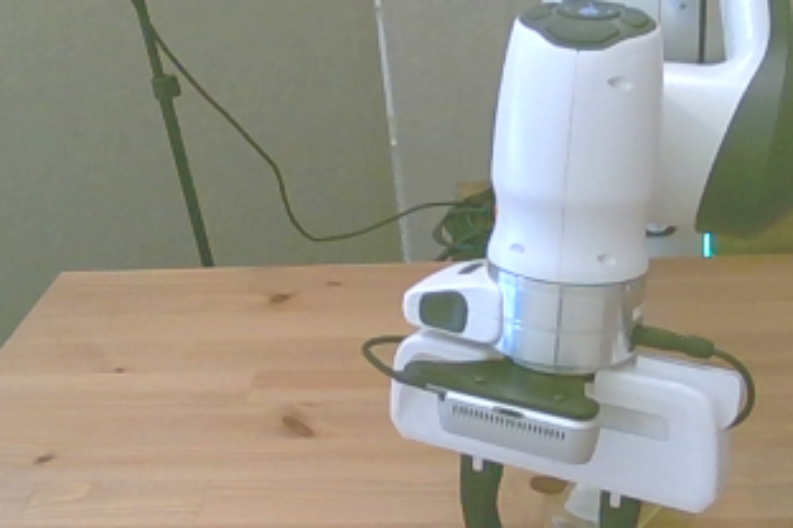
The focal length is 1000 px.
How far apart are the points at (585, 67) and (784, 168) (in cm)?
14.4
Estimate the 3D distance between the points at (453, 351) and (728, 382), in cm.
15.1
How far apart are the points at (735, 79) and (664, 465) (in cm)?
21.8
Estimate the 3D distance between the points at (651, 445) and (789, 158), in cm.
17.4
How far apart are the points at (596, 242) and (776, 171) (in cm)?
12.1
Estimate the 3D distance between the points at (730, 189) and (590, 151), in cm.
11.2
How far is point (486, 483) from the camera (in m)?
0.601
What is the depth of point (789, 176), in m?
0.550
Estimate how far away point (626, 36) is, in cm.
47.2
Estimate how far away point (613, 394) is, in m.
0.536
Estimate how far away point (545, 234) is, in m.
0.498
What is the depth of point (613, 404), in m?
0.541
